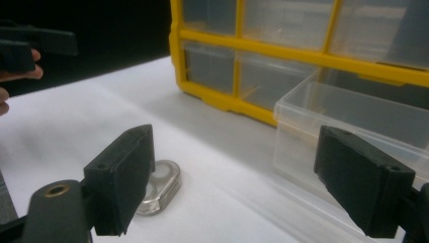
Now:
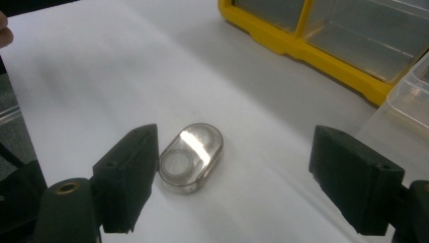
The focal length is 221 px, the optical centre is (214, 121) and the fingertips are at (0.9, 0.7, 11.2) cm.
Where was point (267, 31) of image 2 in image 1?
[214, 96]
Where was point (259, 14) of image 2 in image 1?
[207, 85]
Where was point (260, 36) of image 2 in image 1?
[209, 100]
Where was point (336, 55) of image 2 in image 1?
[265, 107]
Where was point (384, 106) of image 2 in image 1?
[279, 125]
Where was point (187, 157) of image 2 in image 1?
[151, 184]
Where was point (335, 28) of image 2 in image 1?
[263, 91]
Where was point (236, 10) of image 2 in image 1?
[190, 84]
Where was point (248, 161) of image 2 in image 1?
[203, 186]
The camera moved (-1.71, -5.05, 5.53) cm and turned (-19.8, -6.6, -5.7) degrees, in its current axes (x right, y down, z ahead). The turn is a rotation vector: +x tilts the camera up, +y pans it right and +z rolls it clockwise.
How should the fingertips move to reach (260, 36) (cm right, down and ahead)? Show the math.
In image 1: (209, 100)
Lens distortion: small
Without the rotation = (209, 100) rotated by (19.8, 6.6, 5.7) degrees = (242, 18)
Disparity in x = 242 − 260 = -18 px
Pixels from centre = 242 − 214 = 28 px
Depth = (focal length × move right − pixels from centre × move ahead) / disparity = (221 × (-1.71) − 28 × 5.53) / (-18) = (-377.91 − 154.84) / (-18) = -532.75 / (-18) = 29.6 cm
Right of the camera = (x − centre x) × depth / focal length = (260 − 214) × 29.6 / 221 = 6.2 cm
Down from the camera = (y − centre y) × depth / focal length = (36 − 121) × 29.6 / 221 = -11.4 cm
Offset = (right, down, depth) − fingertips = (6.2, -11.4, 29.6) − (0.9, 0.7, 11.2) = (5.3, -12.1, 18.4) cm
Is that point where the fingertips would close? no
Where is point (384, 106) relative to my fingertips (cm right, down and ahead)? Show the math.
In image 1: (279, 125)
Lens distortion: small
Without the rotation = (279, 125) rotated by (19.8, 6.6, 5.7) degrees = (315, 53)
Disparity in x = 315 − 384 = -69 px
Pixels from centre = 315 − 214 = 101 px
Depth = (focal length × move right − pixels from centre × move ahead) / disparity = (221 × (-1.71) − 101 × 5.53) / (-69) = (-377.91 − 558.53) / (-69) = -936.44 / (-69) = 13.6 cm
Right of the camera = (x − centre x) × depth / focal length = (384 − 214) × 13.6 / 221 = 10.5 cm
Down from the camera = (y − centre y) × depth / focal length = (106 − 121) × 13.6 / 221 = -0.9 cm
Offset = (right, down, depth) − fingertips = (10.5, -0.9, 13.6) − (0.9, 0.7, 11.2) = (9.6, -1.6, 2.4) cm
Is that point where the fingertips would close? no
